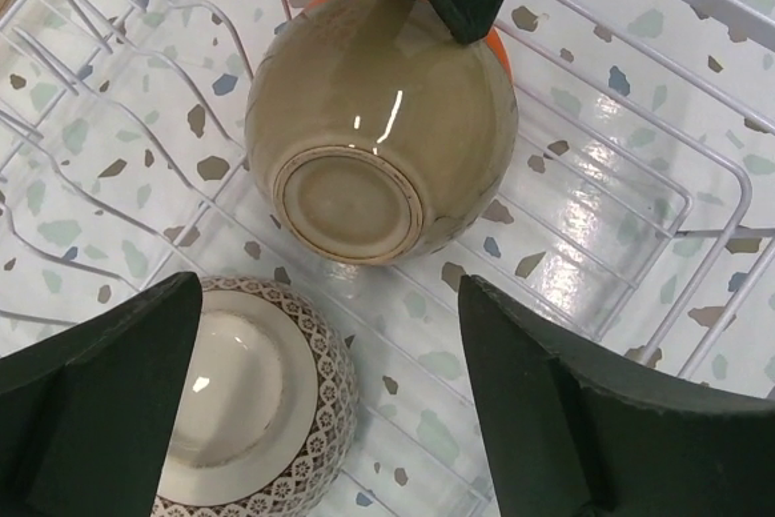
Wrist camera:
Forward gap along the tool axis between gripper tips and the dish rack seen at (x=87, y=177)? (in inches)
5.2 in
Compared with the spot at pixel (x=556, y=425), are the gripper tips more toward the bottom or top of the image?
top
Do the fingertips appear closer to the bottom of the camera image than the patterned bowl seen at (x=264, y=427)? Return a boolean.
false
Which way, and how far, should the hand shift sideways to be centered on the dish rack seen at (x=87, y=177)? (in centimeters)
left: 14.9 cm
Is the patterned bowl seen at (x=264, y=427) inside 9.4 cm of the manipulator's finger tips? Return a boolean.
true
